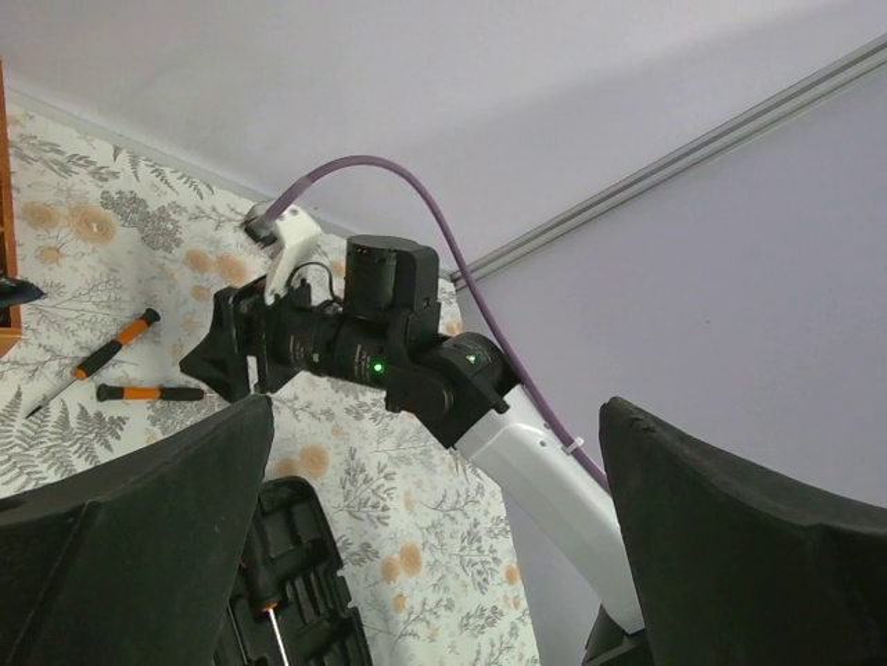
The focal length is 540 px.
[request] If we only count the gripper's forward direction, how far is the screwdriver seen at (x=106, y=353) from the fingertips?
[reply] Roughly 20.9 centimeters ahead of the tips.
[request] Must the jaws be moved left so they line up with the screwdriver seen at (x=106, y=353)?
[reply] Yes
